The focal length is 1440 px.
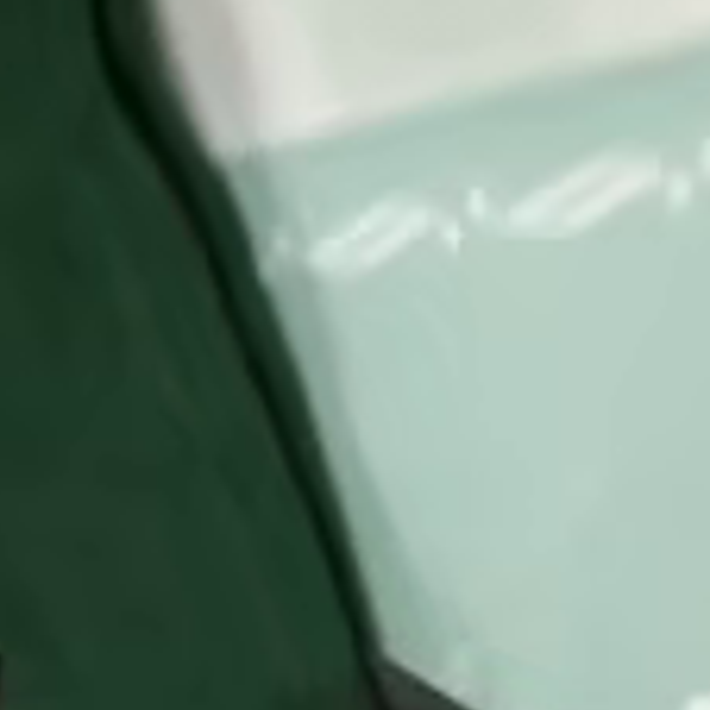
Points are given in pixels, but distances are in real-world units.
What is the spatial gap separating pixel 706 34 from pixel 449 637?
117 millimetres

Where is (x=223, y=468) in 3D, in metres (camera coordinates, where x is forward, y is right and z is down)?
(0.277, -0.025, 0.022)

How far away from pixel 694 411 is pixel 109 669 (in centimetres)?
14.7

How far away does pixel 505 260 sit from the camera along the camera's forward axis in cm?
23.6

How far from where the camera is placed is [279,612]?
28.4cm

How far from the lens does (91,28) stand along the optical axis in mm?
253

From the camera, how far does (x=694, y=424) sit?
23.1 cm

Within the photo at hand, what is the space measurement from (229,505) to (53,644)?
0.225 feet

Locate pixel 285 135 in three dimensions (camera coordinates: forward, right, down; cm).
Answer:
(24.5, -1.2, -3.7)

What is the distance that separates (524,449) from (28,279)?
104 mm

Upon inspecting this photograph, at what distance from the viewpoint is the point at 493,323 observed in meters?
0.241

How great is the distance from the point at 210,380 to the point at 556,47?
3.56 inches

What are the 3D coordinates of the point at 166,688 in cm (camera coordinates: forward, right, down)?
(30.6, -4.0, 7.2)

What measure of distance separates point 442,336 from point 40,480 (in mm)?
102

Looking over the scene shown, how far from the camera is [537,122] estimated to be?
8.85 inches

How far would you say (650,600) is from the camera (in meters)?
0.246

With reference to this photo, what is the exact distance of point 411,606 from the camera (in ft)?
0.882

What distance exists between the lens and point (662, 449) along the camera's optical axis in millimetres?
235
